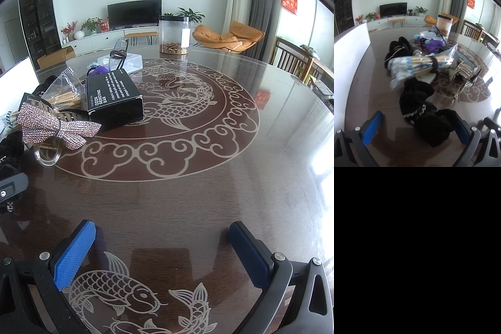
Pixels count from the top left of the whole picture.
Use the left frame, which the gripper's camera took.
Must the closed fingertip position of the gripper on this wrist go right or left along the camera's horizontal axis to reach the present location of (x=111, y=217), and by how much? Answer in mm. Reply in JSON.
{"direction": "left", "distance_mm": 40}

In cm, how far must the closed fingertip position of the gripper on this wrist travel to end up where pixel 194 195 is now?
3.4

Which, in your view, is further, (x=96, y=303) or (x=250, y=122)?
(x=250, y=122)

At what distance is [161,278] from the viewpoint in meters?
0.09

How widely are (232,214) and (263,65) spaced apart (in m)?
0.59

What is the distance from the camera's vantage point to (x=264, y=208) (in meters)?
0.12

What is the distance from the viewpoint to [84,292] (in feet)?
0.26

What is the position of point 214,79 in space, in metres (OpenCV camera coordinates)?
(0.093, -0.170, 0.263)

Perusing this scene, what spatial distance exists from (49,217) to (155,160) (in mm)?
114

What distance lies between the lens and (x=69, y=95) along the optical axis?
0.468 feet

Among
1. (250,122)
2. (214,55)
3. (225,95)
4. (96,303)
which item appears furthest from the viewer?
(214,55)

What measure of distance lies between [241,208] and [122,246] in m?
0.10

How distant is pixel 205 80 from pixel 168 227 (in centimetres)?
26.0

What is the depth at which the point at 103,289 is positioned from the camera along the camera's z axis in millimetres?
83

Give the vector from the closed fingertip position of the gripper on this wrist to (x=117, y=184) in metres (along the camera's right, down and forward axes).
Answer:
(-0.039, -0.029, 0.005)

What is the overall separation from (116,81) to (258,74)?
38.4 centimetres

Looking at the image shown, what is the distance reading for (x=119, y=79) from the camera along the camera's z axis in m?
0.18

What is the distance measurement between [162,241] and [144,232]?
0.051 feet

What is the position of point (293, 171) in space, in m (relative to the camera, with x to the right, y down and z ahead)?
(0.156, 0.002, 0.149)

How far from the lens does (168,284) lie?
0.291ft

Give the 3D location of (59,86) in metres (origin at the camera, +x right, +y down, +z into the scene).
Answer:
(-0.116, -0.092, 0.128)

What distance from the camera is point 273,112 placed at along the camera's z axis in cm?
21.6

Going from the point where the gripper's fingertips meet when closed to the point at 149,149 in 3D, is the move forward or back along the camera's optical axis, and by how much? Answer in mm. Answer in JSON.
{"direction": "forward", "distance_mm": 29}

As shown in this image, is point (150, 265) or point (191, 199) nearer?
point (150, 265)

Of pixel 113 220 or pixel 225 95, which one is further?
pixel 225 95

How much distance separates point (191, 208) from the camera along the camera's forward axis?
12.2cm

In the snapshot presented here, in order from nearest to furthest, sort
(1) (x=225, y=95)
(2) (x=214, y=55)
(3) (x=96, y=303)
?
(3) (x=96, y=303), (1) (x=225, y=95), (2) (x=214, y=55)
